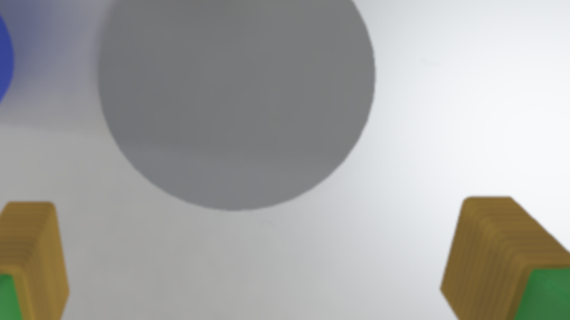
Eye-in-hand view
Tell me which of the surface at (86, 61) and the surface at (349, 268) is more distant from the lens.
surface at (349, 268)
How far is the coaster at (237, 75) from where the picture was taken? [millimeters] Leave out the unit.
188
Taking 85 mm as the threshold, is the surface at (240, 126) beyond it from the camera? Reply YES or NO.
YES.
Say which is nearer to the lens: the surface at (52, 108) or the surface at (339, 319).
surface at (52, 108)
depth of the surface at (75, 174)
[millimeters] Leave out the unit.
205
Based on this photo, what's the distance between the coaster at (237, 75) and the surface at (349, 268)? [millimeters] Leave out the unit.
96
